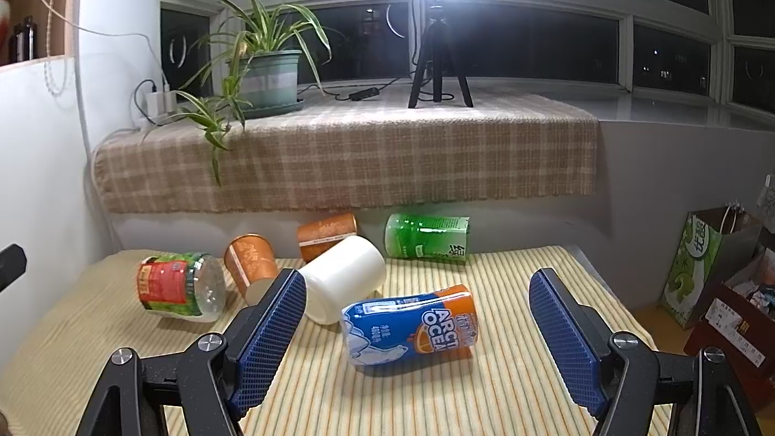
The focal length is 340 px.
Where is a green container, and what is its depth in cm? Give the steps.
Pixel: (410, 236)
Endpoints: (385, 235), (467, 239)
Apparent size = sqrt((467 - 385)^2 + (239 - 235)^2) = 82 px
True size: about 11.0 cm
Distance from the camera = focal length * true size / apparent size = 340 * 11.0 / 82 = 45.6 cm
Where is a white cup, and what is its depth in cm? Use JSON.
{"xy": [346, 276], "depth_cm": 34.0}
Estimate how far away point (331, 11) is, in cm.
107.9
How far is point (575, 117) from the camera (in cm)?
46.9
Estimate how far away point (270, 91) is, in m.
0.542
